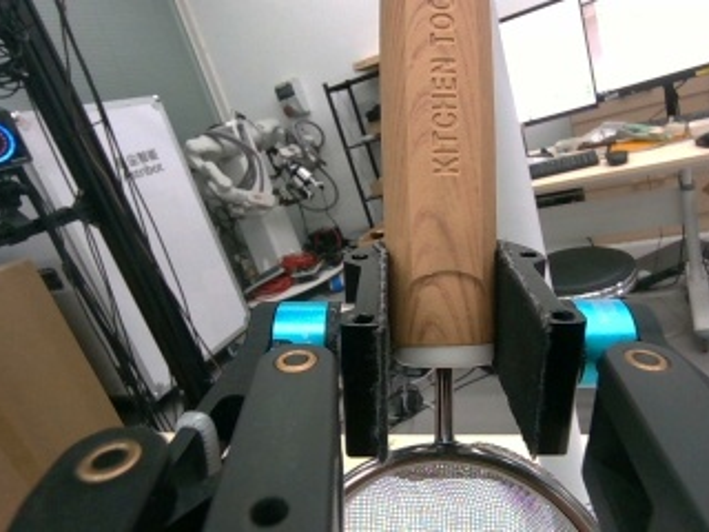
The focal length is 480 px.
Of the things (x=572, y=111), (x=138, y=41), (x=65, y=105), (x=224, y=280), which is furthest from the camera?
(x=138, y=41)

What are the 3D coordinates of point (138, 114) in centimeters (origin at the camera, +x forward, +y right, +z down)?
(230.7, -99.9, -70.6)

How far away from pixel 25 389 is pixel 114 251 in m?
0.778

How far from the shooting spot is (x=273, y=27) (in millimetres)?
3026

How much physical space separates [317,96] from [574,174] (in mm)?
2050

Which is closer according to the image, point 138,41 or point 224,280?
point 224,280

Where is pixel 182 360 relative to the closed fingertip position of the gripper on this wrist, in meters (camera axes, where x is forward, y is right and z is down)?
(1.396, -0.537, 0.281)

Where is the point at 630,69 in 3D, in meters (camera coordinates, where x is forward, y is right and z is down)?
(1.489, 0.894, -0.637)

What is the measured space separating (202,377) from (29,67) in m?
0.956

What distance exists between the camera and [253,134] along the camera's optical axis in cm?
298.8

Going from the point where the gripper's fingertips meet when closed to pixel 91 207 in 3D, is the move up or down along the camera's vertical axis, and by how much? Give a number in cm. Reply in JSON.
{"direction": "up", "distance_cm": 17.4}

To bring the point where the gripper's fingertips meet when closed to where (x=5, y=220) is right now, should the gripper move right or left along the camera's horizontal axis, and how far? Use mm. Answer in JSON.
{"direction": "left", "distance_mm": 872}

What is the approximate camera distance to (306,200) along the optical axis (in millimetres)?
3407

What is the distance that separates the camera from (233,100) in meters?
3.317

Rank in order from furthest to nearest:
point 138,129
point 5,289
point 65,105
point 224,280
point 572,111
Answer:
point 224,280 > point 138,129 > point 5,289 > point 572,111 > point 65,105

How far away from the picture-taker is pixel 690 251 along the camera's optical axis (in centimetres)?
157.9

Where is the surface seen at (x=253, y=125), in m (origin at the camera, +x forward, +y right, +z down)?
(3.039, -0.619, -0.874)

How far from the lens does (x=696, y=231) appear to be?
1567 mm

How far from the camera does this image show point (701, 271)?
155.5 cm

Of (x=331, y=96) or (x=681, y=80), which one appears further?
(x=331, y=96)

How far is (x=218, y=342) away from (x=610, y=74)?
6.761 feet

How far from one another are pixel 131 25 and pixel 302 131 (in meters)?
1.129

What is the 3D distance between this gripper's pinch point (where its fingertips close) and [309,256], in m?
2.917

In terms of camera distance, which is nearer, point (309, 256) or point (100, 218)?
point (100, 218)

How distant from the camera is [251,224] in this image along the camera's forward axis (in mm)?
3054

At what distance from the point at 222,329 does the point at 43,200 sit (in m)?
1.301

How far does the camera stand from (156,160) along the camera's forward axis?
2338 mm
